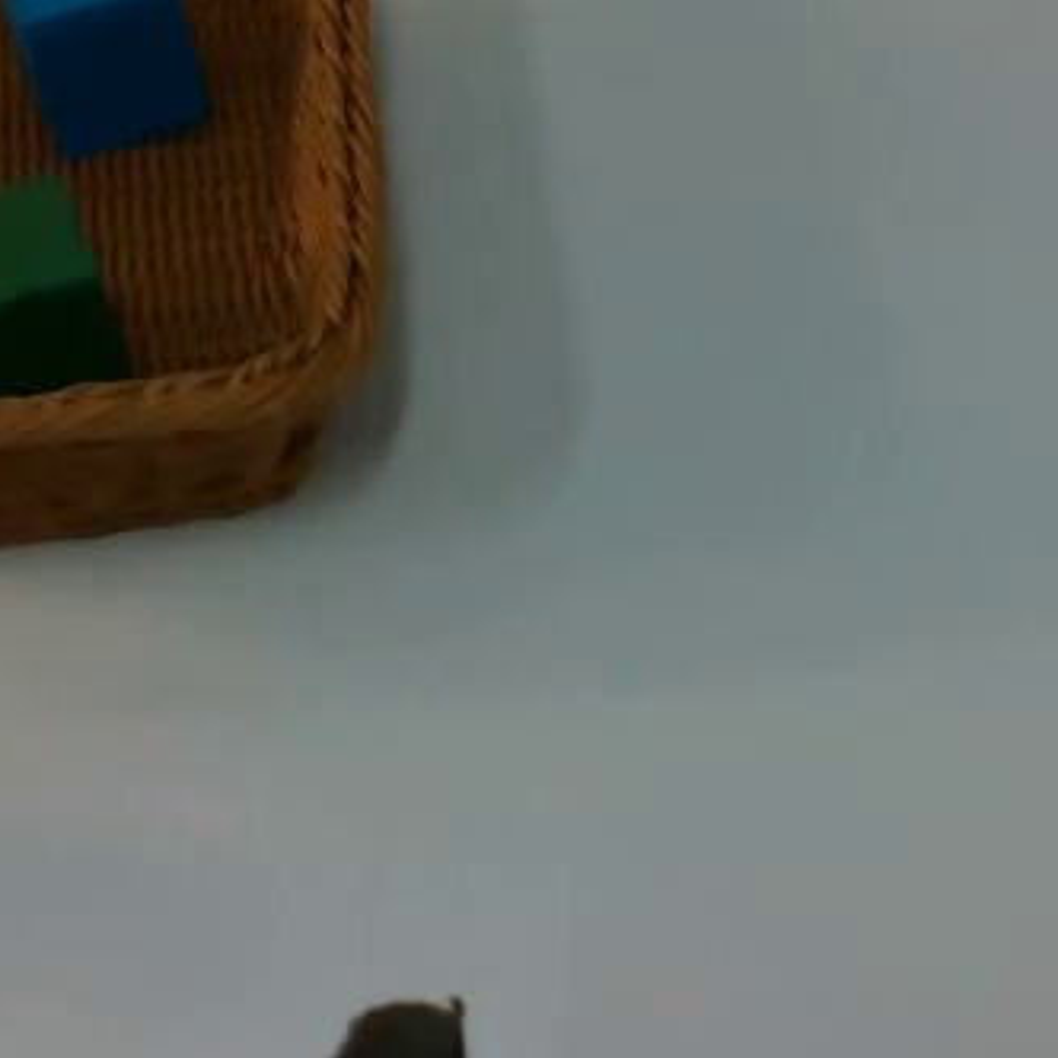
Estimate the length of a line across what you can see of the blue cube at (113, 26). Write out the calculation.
Actual span ≈ 5.1 cm
Edge pixels: (24, 57), (184, 3)
Apparent span = √((184 − 24)² + (57 − 3)²) = 169 px
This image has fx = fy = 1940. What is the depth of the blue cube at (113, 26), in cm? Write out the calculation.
Depth = focal length × actual span / apparent span = 1940 × 5.1 / 169 = 58.5 cm
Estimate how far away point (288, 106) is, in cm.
63.2
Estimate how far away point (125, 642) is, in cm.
50.5
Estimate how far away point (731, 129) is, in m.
0.63
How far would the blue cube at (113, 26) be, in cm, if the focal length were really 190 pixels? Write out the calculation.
Depth = focal length × actual span / apparent span = 190 × 5.1 / 169 = 5.7 cm
